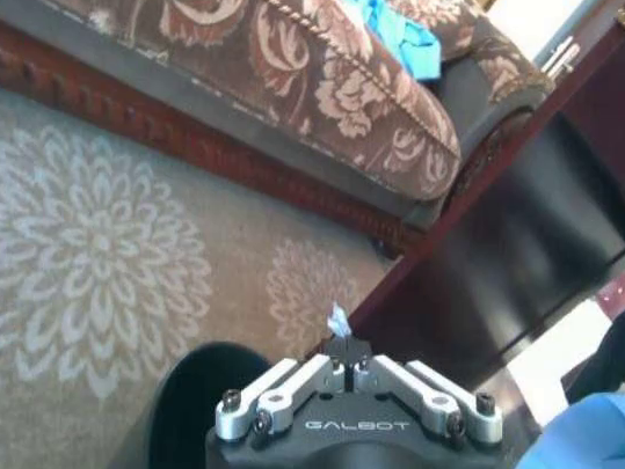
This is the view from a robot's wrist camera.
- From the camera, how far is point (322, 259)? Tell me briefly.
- It's about 119.5 cm away.
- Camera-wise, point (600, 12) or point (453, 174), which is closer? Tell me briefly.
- The closer one is point (453, 174).
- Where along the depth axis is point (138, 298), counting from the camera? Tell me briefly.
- About 71.2 cm from the camera.
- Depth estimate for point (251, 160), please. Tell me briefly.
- It's 93.0 cm away.
